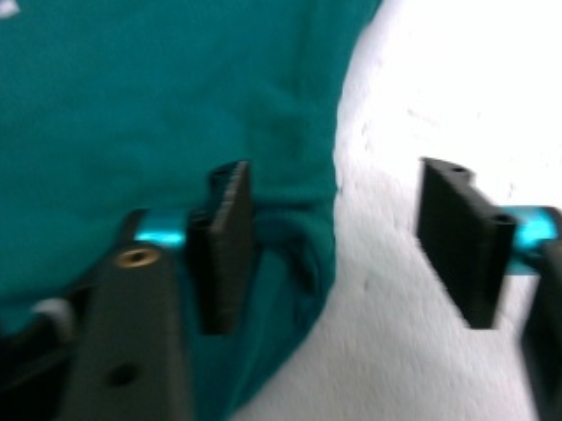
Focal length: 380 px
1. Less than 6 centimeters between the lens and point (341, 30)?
Nope
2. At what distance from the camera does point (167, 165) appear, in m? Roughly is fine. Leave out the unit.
0.11
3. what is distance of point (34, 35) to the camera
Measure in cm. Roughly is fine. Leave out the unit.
14
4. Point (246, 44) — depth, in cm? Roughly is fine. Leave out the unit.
13
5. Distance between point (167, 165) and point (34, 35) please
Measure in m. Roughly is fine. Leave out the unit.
0.08
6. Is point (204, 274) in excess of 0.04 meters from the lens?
Yep
